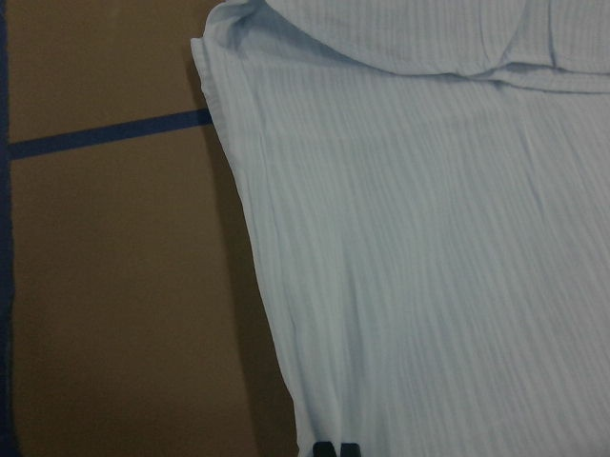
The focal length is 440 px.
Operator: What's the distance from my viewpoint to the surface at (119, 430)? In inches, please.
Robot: 7.4 in
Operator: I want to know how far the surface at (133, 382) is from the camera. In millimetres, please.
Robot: 195 mm
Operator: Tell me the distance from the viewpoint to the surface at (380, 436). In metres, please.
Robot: 0.186 m
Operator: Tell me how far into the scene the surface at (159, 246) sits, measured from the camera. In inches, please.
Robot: 8.5 in
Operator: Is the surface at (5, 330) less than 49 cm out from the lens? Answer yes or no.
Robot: yes
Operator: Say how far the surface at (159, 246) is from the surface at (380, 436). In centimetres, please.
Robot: 13.3 cm
